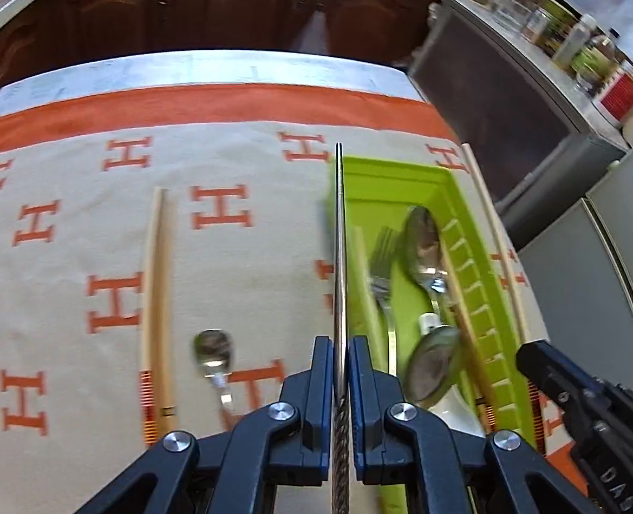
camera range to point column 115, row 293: 8.1 inches
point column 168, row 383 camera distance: 7.3 inches
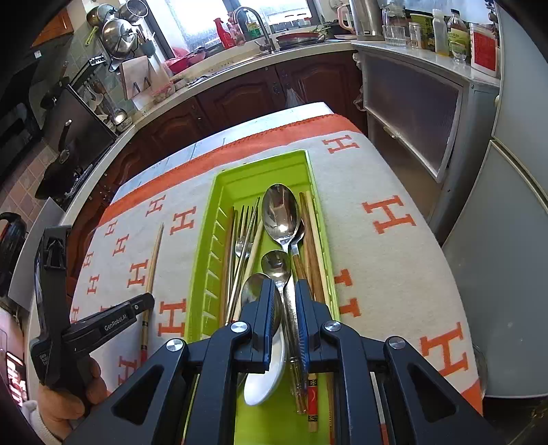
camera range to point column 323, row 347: 2.8 inches
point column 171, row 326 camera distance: 7.8 inches
